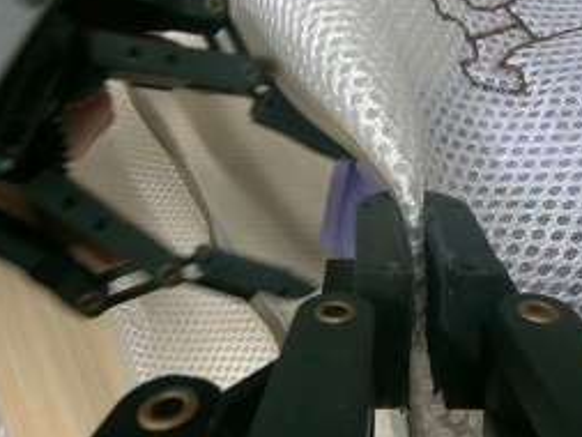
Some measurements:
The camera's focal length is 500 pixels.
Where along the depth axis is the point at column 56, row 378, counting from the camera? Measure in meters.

about 0.265 m

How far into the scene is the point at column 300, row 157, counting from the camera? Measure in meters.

about 0.237 m

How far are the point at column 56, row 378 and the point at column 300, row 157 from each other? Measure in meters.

about 0.161 m

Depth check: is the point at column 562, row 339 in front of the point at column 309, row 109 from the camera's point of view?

yep

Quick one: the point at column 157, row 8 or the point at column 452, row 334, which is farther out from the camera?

the point at column 157, row 8

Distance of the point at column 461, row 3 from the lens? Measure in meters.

about 0.187 m

